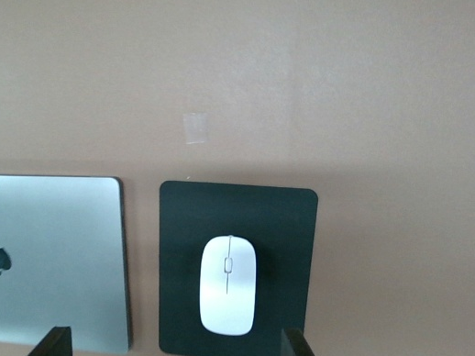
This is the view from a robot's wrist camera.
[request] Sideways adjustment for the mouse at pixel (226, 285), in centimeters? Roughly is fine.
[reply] right: 4
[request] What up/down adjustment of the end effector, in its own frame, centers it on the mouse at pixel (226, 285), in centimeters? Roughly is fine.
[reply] down: 4
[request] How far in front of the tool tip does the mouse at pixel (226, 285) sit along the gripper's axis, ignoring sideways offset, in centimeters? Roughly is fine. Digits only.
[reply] 20
